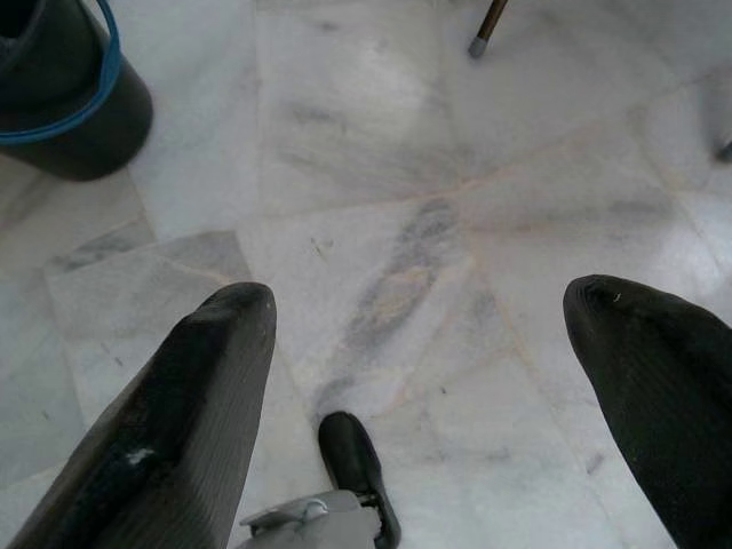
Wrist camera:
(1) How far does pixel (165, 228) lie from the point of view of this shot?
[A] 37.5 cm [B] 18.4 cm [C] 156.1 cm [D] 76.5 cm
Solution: D
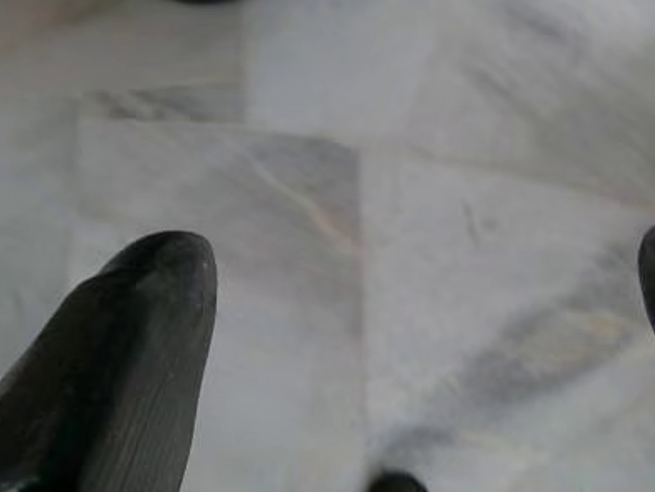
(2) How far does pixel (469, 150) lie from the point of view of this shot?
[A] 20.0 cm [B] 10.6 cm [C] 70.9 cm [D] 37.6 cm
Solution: C
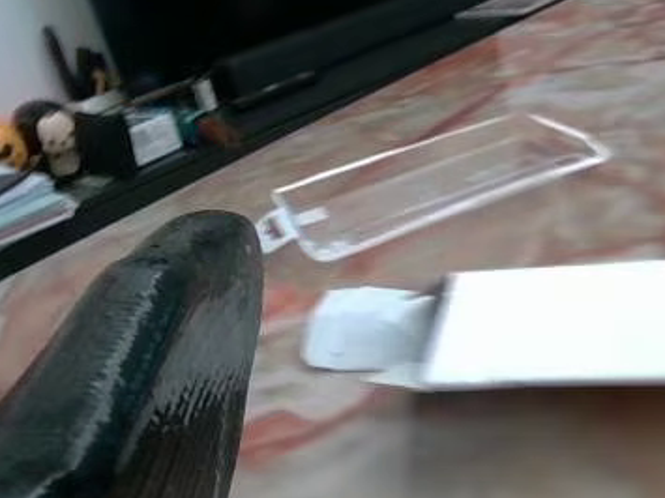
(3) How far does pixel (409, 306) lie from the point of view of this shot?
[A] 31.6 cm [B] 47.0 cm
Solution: A
